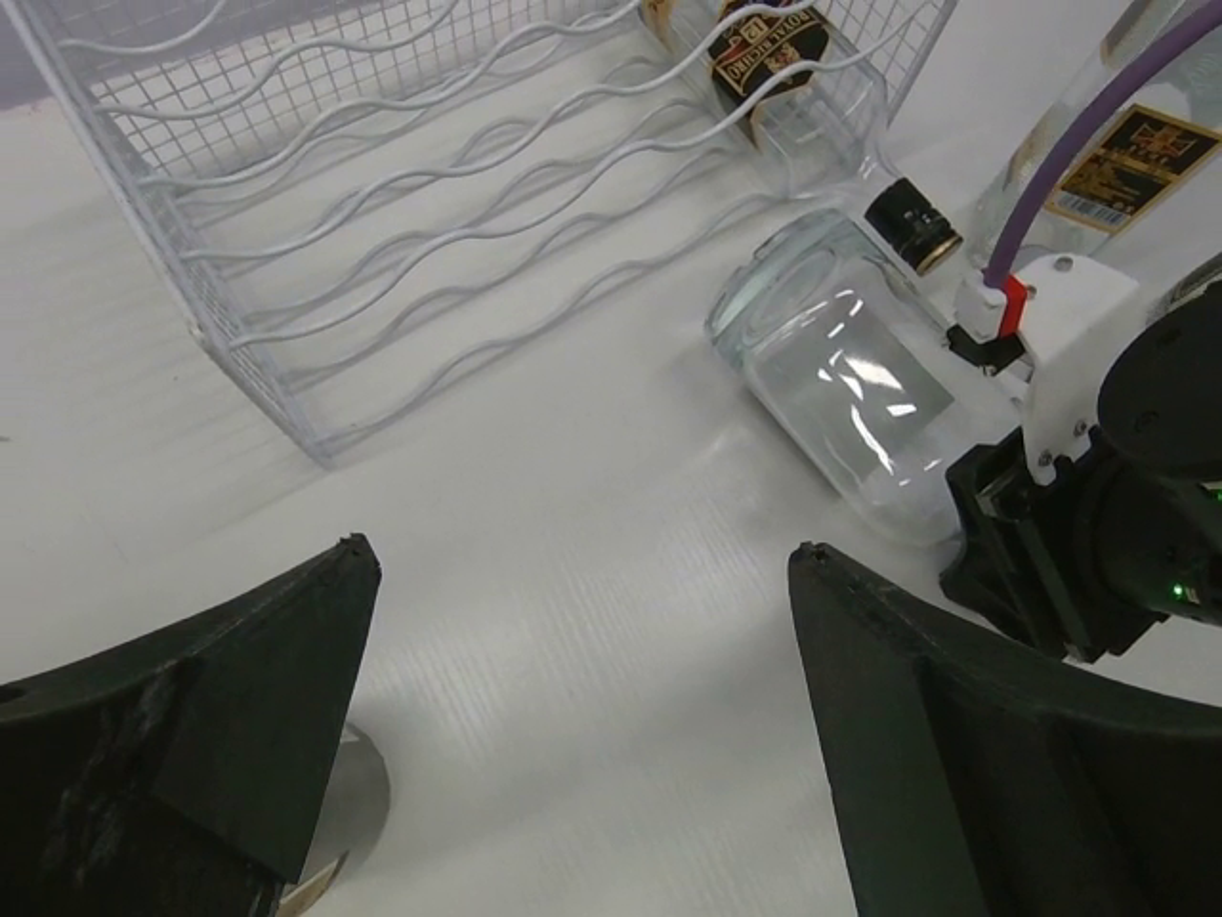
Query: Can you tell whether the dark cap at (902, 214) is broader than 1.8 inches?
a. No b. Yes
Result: a
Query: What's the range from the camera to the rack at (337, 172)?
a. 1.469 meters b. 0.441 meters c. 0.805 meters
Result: b
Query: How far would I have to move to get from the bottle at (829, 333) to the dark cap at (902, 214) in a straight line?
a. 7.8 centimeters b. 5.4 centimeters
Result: a
